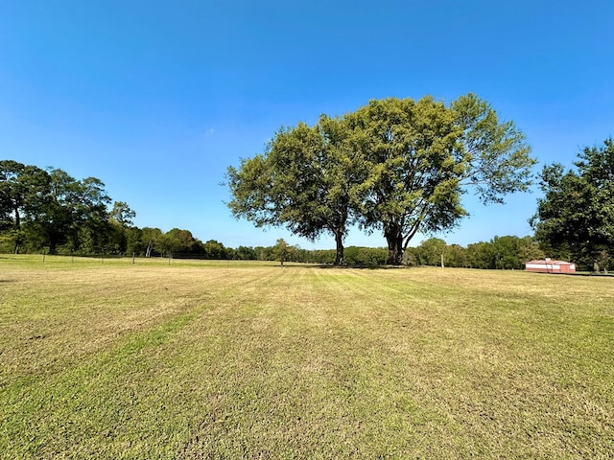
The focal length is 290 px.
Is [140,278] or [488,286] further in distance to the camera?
[140,278]

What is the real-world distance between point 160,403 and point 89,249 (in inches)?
2265

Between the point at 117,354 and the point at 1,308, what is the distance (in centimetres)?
439

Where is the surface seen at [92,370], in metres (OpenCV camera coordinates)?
(-2.45, 1.60, 3.34)

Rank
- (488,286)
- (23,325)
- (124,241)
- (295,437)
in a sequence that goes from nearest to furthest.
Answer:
(295,437), (23,325), (488,286), (124,241)

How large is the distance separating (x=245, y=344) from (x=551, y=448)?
11.3ft

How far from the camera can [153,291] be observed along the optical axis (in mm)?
8680

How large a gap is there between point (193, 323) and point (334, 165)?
61.9 ft

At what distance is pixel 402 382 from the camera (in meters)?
3.21

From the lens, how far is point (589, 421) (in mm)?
2502

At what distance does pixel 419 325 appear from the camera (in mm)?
5301

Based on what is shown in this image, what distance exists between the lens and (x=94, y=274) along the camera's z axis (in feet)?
47.1

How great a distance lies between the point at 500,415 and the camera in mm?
2615

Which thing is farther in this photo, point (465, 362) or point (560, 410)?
point (465, 362)

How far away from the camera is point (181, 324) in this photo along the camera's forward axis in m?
5.22

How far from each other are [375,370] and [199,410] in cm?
200

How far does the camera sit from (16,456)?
2025 millimetres

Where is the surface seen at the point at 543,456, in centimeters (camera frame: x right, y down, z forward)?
(172, 165, 212)

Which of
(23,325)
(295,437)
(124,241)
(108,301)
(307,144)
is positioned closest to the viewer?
(295,437)

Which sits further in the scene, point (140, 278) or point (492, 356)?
point (140, 278)

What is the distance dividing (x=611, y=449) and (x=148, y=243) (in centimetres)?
8339

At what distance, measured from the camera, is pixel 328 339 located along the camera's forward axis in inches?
181

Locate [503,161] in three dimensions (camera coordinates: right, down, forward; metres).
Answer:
(15.01, -5.25, 22.36)
